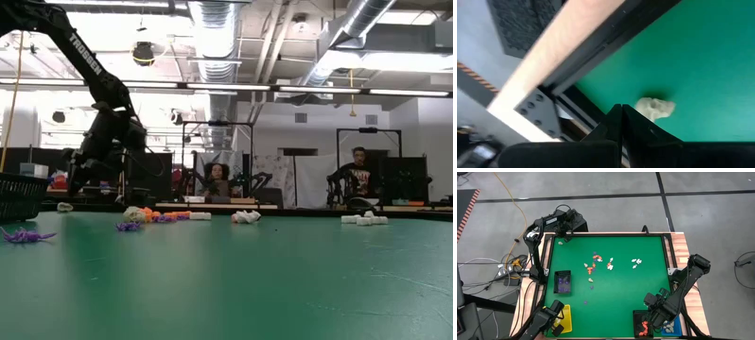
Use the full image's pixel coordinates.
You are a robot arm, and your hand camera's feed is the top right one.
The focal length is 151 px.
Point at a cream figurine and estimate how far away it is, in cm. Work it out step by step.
Location: (655, 107)
Edges: (634, 106), (671, 113)
Apparent span = √((671 - 634)² + (113 - 106)²) = 38 px
Actual span ≈ 3.4 cm
Distance = focal length · actual span / apparent span = 151 · 3.4 / 38 = 13.5 cm
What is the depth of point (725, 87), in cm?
12.4
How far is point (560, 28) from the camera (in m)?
0.116
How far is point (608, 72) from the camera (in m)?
0.139
